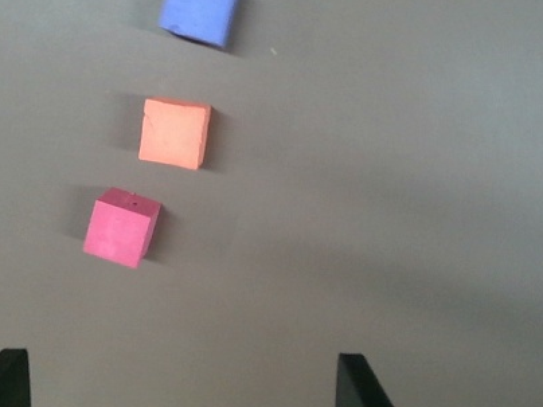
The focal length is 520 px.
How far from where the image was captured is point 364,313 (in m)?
0.62

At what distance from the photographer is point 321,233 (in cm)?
59.5

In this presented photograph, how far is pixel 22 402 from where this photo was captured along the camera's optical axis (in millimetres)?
145

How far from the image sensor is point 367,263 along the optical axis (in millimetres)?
606

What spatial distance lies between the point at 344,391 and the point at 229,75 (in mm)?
445

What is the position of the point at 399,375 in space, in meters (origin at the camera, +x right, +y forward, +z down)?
(0.150, 0.642, 0.204)

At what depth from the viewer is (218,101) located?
1.820 ft

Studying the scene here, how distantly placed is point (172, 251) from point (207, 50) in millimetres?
229

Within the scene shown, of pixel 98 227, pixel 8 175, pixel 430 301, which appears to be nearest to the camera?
pixel 98 227

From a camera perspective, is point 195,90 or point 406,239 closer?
point 195,90

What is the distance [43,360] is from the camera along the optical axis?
62.4cm

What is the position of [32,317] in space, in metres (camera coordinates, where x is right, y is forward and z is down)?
(-0.289, 0.609, 0.139)

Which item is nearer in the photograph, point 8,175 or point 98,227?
point 98,227

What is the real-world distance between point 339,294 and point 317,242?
0.224 feet

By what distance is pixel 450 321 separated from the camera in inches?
24.67

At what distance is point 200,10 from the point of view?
47.8 centimetres

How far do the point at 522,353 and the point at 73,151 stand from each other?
1.855ft

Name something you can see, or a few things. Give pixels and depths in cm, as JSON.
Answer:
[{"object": "orange block", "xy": [175, 133], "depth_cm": 50.4}, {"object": "purple cube", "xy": [196, 7], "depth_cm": 47.7}, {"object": "pinkish-red cube", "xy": [121, 227], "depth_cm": 52.5}]
